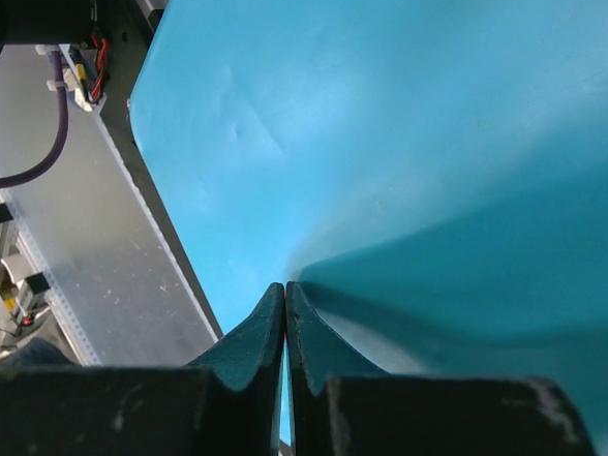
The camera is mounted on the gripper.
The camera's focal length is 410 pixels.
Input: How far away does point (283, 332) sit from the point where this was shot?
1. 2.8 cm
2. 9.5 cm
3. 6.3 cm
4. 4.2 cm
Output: 2.
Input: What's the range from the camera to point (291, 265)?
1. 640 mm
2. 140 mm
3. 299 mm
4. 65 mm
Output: 2.
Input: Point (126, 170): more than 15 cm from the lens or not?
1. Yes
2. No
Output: 1.
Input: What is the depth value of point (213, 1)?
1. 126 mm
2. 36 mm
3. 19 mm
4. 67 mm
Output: 1.
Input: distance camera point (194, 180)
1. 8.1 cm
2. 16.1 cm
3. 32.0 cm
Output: 2.
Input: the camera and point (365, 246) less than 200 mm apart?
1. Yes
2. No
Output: 1.
